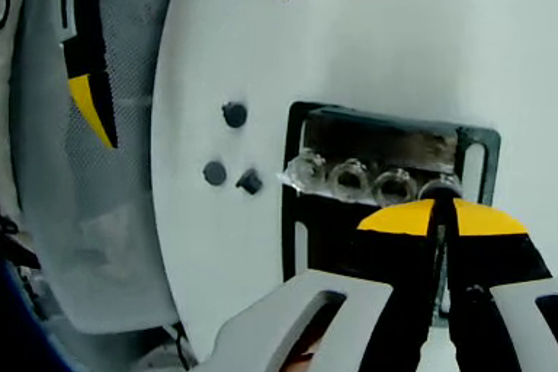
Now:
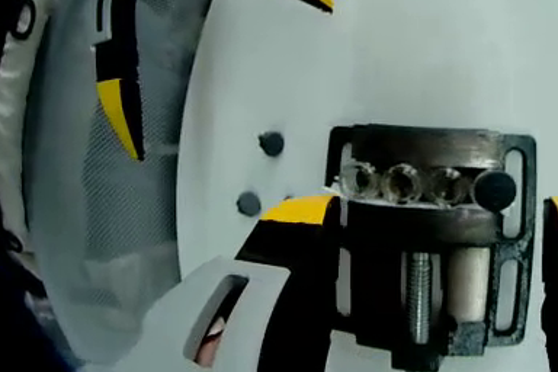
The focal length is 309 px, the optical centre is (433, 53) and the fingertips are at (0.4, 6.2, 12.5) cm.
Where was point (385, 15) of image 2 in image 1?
out of view
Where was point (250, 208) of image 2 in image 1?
[215, 177]
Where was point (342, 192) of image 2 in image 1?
[294, 182]
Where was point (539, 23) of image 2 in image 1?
[525, 6]
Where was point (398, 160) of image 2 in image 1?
[351, 154]
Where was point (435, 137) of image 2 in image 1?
[391, 135]
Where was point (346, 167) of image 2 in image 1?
[300, 156]
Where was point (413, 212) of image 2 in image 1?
[358, 207]
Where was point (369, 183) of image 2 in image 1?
[319, 176]
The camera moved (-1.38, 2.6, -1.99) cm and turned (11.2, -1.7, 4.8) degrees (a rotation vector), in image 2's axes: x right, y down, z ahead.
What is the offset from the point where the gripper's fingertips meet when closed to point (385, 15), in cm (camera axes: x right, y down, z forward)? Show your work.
In image 1: out of view, so can't triangulate
Estimated depth ≈ 23.7 cm
Right of the camera = (x − centre x) × depth ÷ focal length = (385 − 433) × 23.7 ÷ 309 = -3.7 cm
Down from the camera = (y − centre y) × depth ÷ focal length = (15 − 53) × 23.7 ÷ 309 = -2.9 cm
Offset = (right, down, depth) − fingertips = (-3.7, -2.9, 23.7) − (0.4, 6.2, 12.5) = (-4.1, -9.1, 11.2) cm
If I closed now, would that point be between the fingertips? no
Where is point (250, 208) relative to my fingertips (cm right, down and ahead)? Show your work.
In image 1: (215, 177)
Lens distortion: too large to triangulate
Estimated depth ≈ 17.4 cm
Right of the camera ≈ -13.3 cm
Down from the camera ≈ 11.2 cm
Offset = (right, down, depth) − fingertips = (-13.3, 11.2, 17.4) − (0.4, 6.2, 12.5) = (-13.7, 5.0, 4.9) cm
If I closed now, would that point be between the fingertips? no
